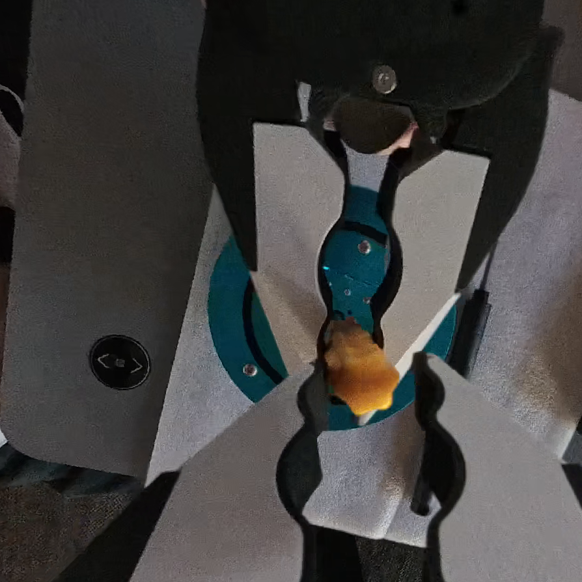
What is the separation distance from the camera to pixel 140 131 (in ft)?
1.06

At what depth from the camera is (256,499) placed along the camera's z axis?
0.277 ft

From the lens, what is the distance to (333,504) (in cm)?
35.1

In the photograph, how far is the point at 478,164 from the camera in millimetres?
149

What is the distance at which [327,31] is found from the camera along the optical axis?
0.453 ft

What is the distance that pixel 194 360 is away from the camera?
1.107ft

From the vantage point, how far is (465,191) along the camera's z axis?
15.1 centimetres

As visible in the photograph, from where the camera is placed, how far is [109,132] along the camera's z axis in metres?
0.32
